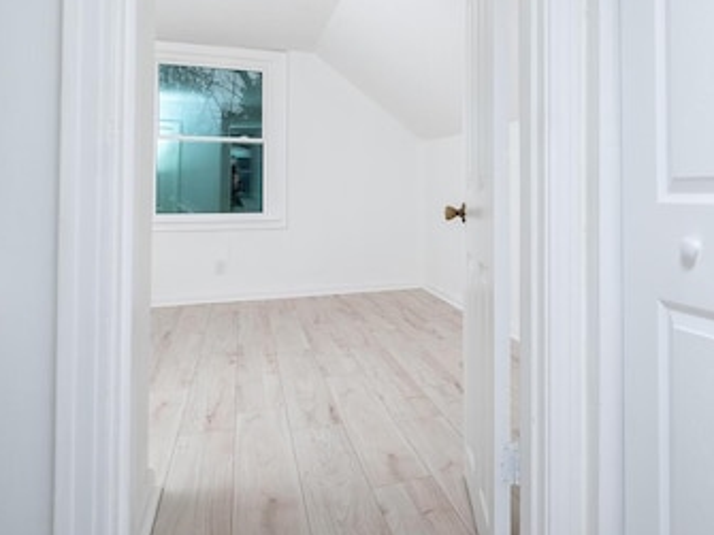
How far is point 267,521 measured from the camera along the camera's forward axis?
65.0 inches

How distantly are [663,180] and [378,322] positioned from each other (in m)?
3.22

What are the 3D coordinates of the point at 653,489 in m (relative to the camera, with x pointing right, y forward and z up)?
(0.52, 0.91, -0.39)

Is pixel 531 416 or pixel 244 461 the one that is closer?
pixel 531 416

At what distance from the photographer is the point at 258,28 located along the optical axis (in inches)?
171

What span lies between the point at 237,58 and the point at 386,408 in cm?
369

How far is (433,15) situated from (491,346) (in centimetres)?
234

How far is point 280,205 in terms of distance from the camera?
16.8ft

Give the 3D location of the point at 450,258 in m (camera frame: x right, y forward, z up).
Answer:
(0.81, 4.53, 0.08)

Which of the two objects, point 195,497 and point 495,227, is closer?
point 495,227

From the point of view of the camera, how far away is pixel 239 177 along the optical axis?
5.13 meters

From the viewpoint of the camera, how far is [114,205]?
2.79 ft

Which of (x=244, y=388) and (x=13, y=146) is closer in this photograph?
(x=13, y=146)

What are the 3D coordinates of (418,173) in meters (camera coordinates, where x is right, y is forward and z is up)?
(0.64, 5.30, 0.92)

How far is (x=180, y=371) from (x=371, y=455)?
4.88ft

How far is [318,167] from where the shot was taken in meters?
5.15

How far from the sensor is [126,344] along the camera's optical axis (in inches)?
34.8

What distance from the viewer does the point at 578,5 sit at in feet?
3.12

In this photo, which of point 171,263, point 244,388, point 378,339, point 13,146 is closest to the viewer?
point 13,146

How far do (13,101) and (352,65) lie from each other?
403 centimetres

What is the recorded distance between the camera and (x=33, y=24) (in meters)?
0.84

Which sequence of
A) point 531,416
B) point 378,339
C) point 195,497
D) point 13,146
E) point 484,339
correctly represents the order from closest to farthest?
1. point 13,146
2. point 531,416
3. point 484,339
4. point 195,497
5. point 378,339

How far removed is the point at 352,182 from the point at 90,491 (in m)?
4.51
